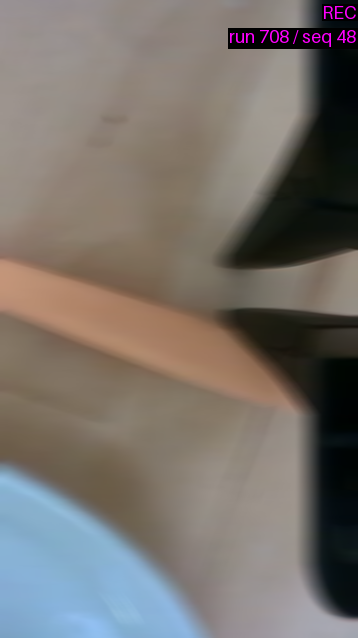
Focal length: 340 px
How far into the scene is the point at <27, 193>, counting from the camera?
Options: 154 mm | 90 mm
90 mm
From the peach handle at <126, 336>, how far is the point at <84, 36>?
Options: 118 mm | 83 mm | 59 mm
83 mm
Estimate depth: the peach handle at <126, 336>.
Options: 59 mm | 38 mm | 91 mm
91 mm
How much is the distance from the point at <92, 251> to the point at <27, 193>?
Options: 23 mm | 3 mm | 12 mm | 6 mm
23 mm
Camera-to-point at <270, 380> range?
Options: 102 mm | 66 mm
102 mm
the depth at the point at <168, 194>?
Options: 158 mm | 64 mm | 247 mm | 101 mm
101 mm
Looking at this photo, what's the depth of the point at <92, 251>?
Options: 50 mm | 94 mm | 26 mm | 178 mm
94 mm
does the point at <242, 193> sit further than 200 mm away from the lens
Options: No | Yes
No
